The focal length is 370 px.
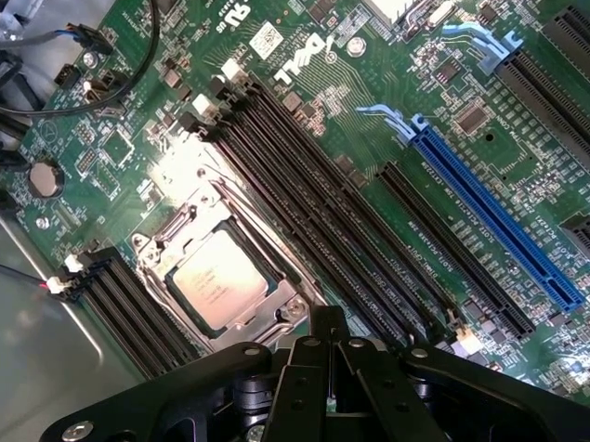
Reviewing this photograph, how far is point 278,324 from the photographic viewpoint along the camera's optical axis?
179 millimetres

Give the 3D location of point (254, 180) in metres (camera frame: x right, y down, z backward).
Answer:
(-0.019, -0.019, -0.173)

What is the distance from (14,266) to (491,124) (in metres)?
0.258

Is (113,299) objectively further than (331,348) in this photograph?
Yes

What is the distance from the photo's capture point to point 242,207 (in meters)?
0.179

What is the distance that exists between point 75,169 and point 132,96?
0.188 feet

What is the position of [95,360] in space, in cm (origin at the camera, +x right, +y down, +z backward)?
(-11.6, 8.1, -20.9)

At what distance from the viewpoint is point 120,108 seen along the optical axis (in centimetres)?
19.2

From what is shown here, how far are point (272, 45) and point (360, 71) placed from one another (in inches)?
1.67

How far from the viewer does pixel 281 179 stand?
169 millimetres

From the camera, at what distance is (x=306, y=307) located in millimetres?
174

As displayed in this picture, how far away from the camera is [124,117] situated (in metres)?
0.194

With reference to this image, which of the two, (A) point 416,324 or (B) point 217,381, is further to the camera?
(A) point 416,324

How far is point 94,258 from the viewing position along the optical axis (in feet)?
0.634

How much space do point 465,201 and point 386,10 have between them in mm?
83

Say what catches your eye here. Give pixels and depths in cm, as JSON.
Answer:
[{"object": "metal-framed socket", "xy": [220, 279], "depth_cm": 18.2}]

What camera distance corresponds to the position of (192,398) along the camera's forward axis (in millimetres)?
84

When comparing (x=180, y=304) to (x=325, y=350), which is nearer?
(x=325, y=350)
